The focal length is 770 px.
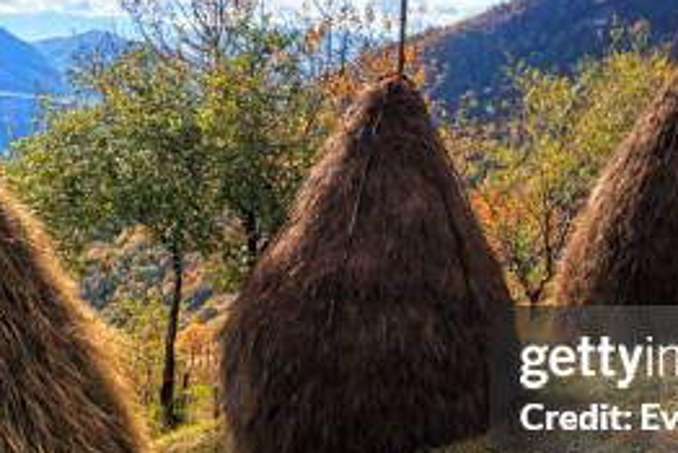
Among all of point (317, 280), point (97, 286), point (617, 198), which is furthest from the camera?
point (97, 286)

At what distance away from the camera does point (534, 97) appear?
24897 millimetres

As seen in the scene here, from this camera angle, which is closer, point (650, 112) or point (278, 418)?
point (278, 418)

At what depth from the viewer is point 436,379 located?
32.8 feet

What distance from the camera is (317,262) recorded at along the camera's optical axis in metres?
10.3

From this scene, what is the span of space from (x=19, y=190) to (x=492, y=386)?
11257 millimetres

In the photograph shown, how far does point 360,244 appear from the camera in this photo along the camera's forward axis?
10155 mm

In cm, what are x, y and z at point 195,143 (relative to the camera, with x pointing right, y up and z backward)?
(-320, 186, -1707)

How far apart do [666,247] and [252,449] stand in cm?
713

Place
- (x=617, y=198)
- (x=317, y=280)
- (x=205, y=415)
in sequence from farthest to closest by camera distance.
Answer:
1. (x=205, y=415)
2. (x=617, y=198)
3. (x=317, y=280)

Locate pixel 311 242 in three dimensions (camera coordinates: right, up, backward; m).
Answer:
(-0.37, -0.20, -10.42)

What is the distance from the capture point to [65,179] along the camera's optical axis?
16461 mm

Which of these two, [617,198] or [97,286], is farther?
[97,286]

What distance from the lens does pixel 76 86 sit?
62.9ft

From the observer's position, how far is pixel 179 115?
55.3 feet

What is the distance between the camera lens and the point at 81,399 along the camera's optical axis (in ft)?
22.6

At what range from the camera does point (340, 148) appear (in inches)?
424

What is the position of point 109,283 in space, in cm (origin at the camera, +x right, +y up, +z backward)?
(-574, -141, -1934)

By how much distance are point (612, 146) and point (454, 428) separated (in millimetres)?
17588

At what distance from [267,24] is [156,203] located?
5335 mm

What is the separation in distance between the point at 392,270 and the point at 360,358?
1.20 m

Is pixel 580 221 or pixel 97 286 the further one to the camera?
pixel 97 286

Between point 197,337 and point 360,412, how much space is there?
2825 cm
